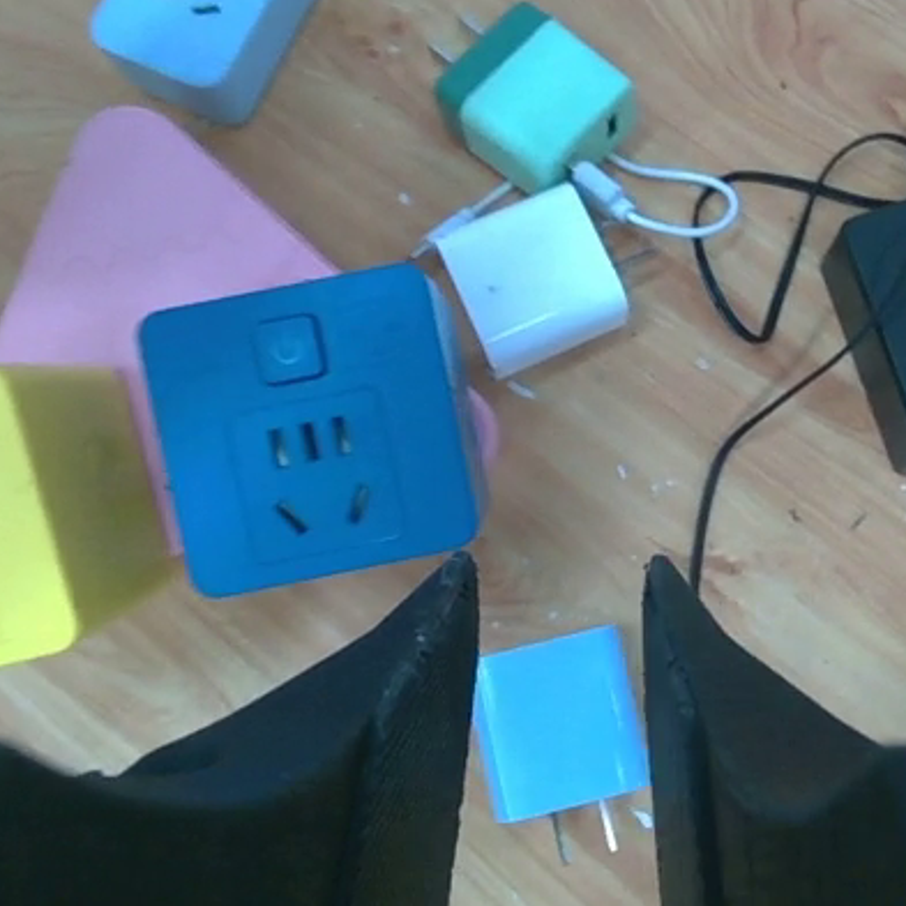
**Question:** Reading the picture as a north-up map, is the pink adapter further north than the green charger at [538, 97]?
**Answer:** No.

**Question:** If a scanner moves across this frame right to left, which of the pink adapter or the green charger gets scanned earlier?
**Answer:** The green charger.

**Question:** As the camera sees it, on which side, right or left, is the green charger free to be touched without a sideways swipe also catching the pink adapter?
**Answer:** Right.

